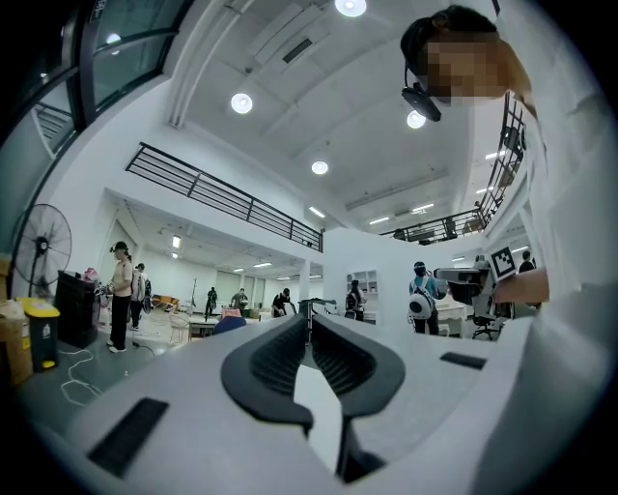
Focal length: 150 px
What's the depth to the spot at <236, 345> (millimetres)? 62 mm
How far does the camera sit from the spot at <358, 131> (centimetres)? 378.7 cm
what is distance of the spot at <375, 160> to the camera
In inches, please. 180.7 in
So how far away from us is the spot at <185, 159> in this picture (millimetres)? 2721 mm
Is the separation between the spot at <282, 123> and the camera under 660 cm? Yep
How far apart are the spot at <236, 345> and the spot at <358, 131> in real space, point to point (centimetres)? 548.3 cm
